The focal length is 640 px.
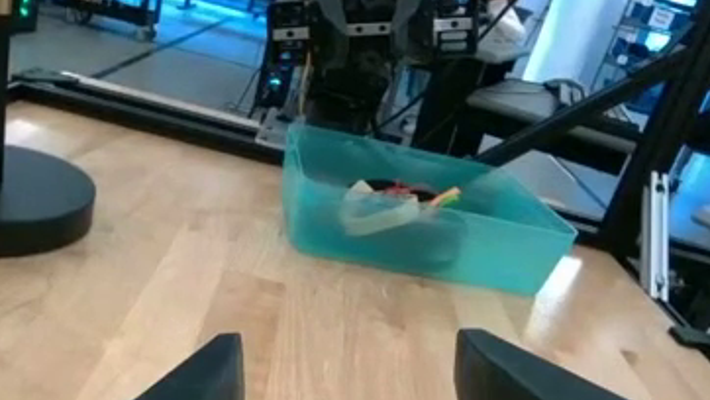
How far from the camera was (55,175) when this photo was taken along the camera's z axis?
479mm

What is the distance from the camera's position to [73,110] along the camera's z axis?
719 mm

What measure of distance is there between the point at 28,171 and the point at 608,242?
25.08 inches

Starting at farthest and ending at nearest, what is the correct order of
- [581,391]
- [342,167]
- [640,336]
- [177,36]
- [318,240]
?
1. [177,36]
2. [342,167]
3. [640,336]
4. [318,240]
5. [581,391]

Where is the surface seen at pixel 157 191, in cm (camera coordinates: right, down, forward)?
(-18.4, -0.8, 57.6)

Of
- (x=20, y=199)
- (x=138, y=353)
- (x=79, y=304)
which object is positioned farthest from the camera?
(x=20, y=199)

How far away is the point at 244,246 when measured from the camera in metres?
0.520

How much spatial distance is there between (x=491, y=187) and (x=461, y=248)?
177mm

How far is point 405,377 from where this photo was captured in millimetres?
410

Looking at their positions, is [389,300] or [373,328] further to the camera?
[389,300]

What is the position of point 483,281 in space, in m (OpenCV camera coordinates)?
(0.112, 0.073, 0.577)

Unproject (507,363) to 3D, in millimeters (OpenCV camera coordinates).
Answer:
(21, 23, 90)

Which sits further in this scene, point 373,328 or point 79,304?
point 373,328

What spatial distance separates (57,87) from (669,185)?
71.8 cm

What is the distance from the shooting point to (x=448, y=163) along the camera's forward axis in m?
0.708

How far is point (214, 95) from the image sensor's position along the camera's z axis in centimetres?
362.5

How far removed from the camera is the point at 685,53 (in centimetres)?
71.8

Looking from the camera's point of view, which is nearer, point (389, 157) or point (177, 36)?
point (389, 157)

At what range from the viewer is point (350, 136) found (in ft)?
2.260

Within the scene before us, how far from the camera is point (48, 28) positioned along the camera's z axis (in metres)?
4.560

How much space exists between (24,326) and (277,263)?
0.212 metres

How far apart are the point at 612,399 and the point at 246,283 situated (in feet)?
1.320

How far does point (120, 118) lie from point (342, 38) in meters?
0.311
